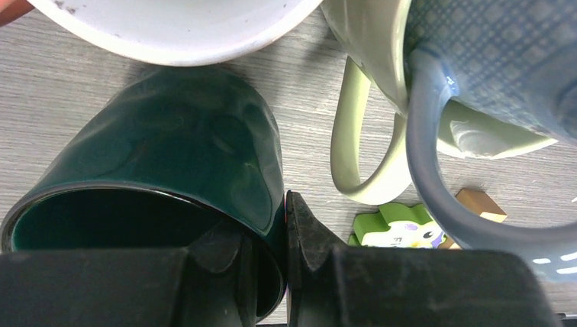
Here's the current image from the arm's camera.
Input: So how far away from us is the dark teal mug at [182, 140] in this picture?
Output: 3.9 in
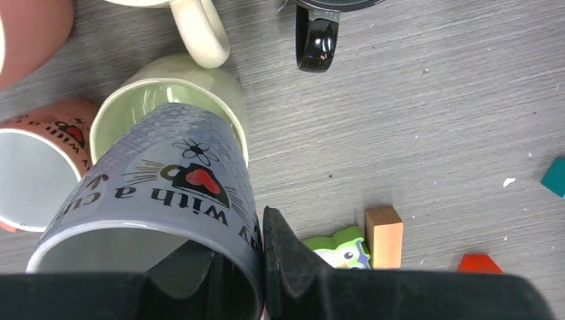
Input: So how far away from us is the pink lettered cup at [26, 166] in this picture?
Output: 8.1 in
